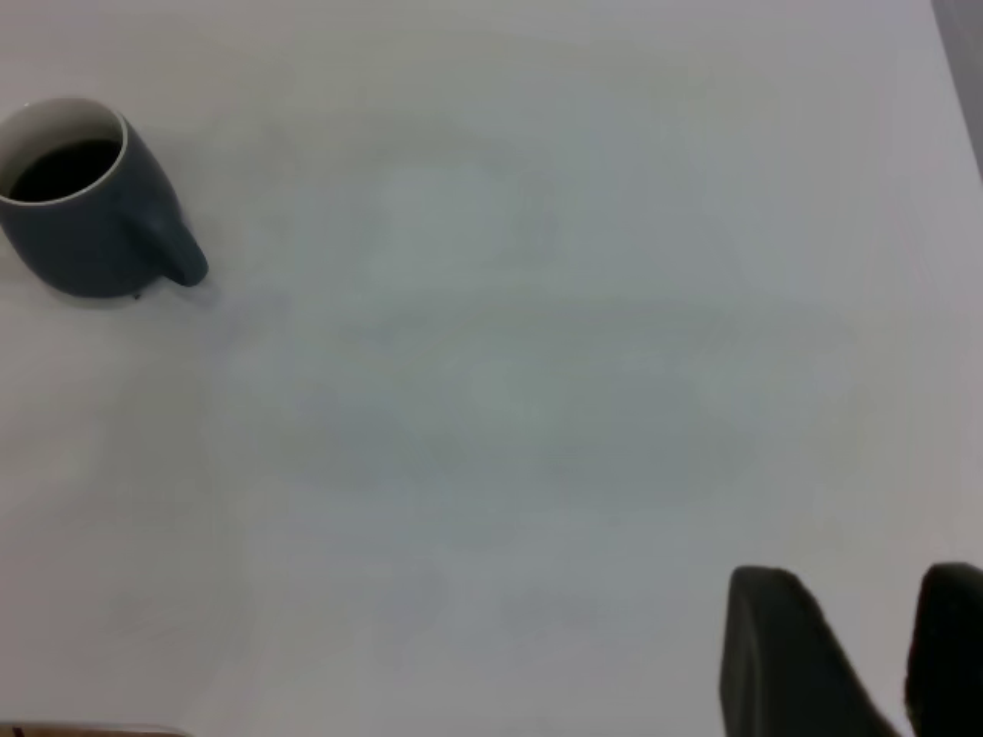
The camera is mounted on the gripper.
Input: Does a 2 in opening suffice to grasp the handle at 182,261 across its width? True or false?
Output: true
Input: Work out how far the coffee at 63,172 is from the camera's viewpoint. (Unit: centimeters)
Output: The camera is 52.8 cm from the coffee at 63,172.
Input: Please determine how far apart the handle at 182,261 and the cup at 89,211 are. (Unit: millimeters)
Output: I get 56 mm.
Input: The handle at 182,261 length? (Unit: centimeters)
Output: Around 5.0 cm long.
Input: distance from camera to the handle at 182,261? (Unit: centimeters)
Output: About 52.6 cm from the camera.
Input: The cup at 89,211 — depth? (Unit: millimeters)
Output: It's roughly 487 mm from the lens.
